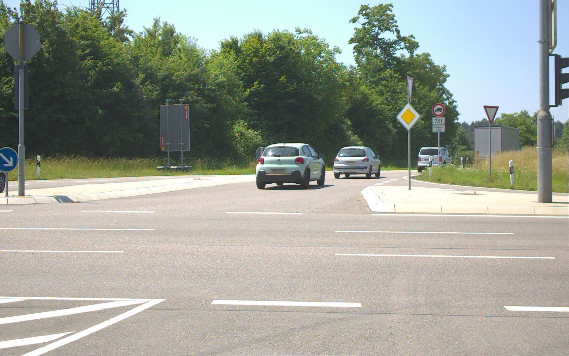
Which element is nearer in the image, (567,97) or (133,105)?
(567,97)

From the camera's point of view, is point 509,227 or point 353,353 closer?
point 353,353

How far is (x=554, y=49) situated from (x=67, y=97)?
41370 mm

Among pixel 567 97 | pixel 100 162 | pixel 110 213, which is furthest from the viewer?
pixel 100 162

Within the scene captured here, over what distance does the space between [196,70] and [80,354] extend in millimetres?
62236

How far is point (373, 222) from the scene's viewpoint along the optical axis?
19737mm

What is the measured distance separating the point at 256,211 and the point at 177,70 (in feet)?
152

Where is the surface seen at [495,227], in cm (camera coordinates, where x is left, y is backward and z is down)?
(-399, -1899, 98)

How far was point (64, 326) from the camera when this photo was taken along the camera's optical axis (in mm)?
8923

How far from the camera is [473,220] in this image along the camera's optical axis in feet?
67.0

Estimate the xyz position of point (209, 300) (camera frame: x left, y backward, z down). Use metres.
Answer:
(0.75, -10.46, 1.29)

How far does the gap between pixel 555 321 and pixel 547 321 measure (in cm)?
7

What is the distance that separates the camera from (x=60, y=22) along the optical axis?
59.7 m

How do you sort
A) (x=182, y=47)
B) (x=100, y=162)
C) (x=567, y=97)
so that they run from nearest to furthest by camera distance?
1. (x=567, y=97)
2. (x=100, y=162)
3. (x=182, y=47)

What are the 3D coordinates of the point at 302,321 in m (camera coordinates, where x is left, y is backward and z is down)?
(-0.18, -9.36, 1.34)

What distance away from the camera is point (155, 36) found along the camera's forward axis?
74124 mm

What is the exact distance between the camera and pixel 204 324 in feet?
29.7

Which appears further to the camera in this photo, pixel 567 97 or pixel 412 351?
pixel 567 97

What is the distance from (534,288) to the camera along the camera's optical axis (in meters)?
11.5

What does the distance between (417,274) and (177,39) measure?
64.0 m

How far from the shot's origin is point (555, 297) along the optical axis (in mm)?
10970

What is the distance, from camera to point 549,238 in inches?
673

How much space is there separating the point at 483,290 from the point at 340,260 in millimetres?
2896
